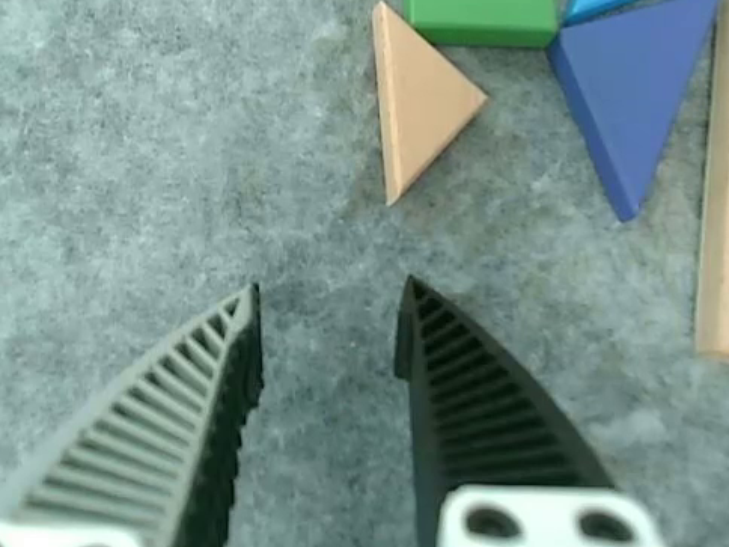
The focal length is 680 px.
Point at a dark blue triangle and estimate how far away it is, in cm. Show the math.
Location: (624, 65)
Edge pixels: (550, 58), (678, 107)
Size in the image = sqrt((678 - 550)**2 + (107 - 58)**2) = 137 px
Physical size ~ 3.2 cm
Distance from the camera = focal length * physical size / size in the image = 680 * 3.2 / 137 = 15.9 cm
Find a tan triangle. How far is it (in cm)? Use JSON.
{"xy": [430, 100], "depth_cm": 15.3}
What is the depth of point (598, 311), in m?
0.157
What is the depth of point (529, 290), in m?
0.155
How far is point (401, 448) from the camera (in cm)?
14.5
